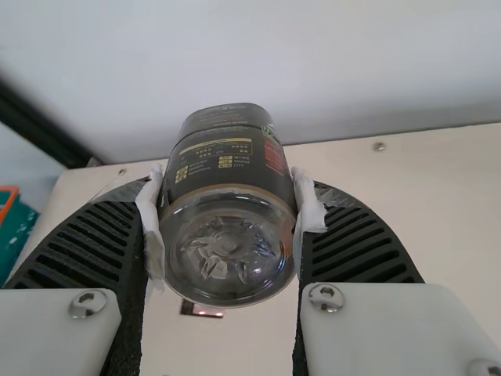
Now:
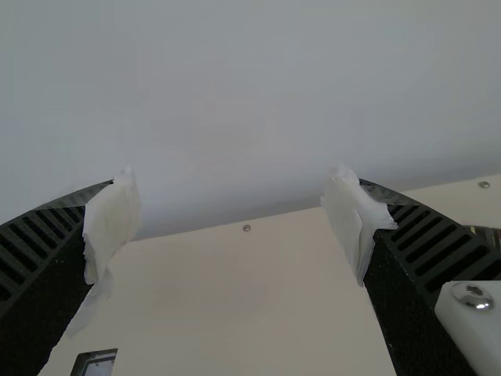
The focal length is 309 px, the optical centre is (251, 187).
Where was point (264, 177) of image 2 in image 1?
[414, 75]
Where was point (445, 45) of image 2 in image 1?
out of view
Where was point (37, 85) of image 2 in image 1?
out of view
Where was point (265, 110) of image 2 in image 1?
out of view
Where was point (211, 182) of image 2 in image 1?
[336, 81]
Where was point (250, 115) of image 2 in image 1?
out of view
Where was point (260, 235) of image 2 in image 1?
[400, 158]
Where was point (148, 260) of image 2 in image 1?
hidden
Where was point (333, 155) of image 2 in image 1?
out of view
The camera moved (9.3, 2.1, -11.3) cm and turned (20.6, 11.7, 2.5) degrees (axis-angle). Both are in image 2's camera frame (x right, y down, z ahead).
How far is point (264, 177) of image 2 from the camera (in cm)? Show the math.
Match in image 1: (414, 75)
Lens distortion: small
Without the rotation = (414, 75) rotated by (-20.6, -11.7, -2.5) degrees = (331, 190)
Disparity in x = 331 - 264 = 67 px
Pixels from centre = 331 - 251 = 80 px
Depth = (focal length * move right - pixels from centre * move ahead) / disparity = (309 * 9.3 - 80 * (-11.3)) / 67 = (2873.7 - (-904)) / 67 = 3777.7 / 67 = 56.4 cm
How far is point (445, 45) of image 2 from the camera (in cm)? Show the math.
Match in image 1: out of view, so can't triangulate
Depth ≈ 42.2 cm
